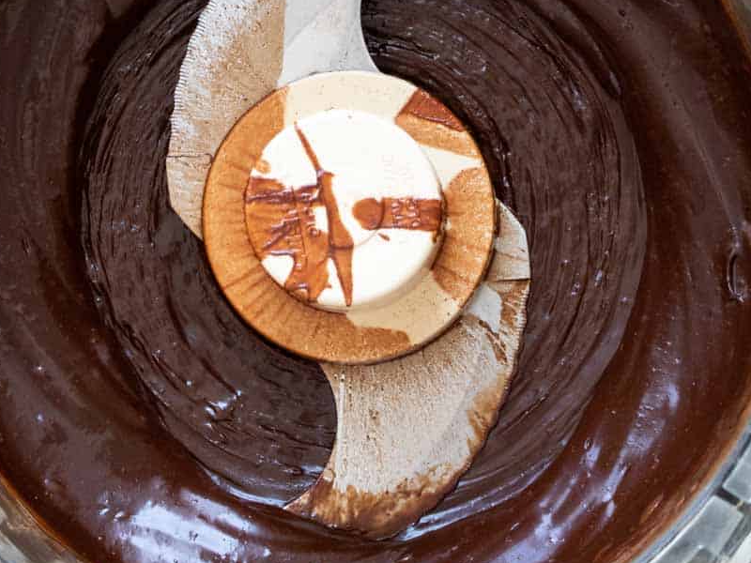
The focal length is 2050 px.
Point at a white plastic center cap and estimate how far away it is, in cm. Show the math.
Location: (344, 208)
Opposite edges: (299, 119), (389, 298)
Apparent span = √((389 − 299)² + (298 − 119)²) = 200 px
Actual span ≈ 4.1 cm
Distance = focal length × actual span ÷ apparent span = 2050 × 4.1 ÷ 200 = 42.0 cm
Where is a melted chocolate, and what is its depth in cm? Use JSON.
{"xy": [443, 18], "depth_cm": 43.0}
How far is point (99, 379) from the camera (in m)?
0.42
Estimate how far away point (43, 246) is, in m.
0.42
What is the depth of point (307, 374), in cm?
43.4
